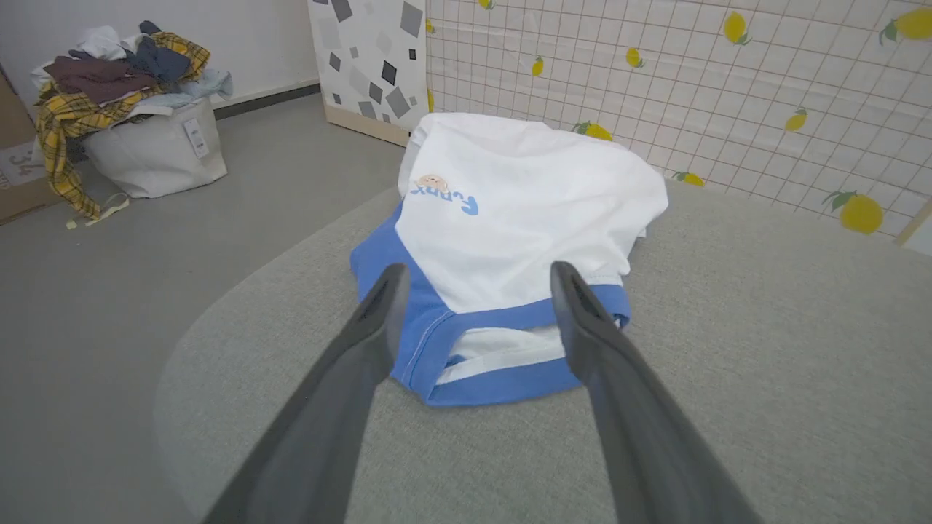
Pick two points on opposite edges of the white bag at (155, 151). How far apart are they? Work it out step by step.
Real span ~ 23.2 cm
Edge pixels: (145, 118), (169, 194)
Span in the image = sqrt((169 - 145)**2 + (194 - 118)**2) = 80 px
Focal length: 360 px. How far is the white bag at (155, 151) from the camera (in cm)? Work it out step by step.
Distance = focal length * real span / span in the image = 360 * 23.2 / 80 = 104.4 cm
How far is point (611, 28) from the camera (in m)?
0.814
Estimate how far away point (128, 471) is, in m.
0.512
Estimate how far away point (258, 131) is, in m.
1.523
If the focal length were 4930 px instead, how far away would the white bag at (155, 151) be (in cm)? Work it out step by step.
Distance = focal length * real span / span in the image = 4930 * 23.2 / 80 = 1429.7 cm
